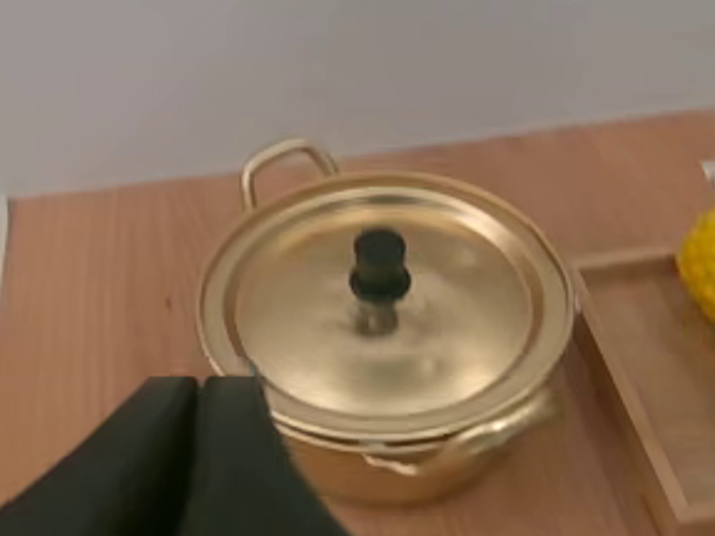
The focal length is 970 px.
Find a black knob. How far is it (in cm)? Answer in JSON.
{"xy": [379, 277], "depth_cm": 42.6}
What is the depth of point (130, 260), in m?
0.582
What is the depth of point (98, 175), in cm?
63.2
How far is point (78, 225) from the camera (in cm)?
61.1
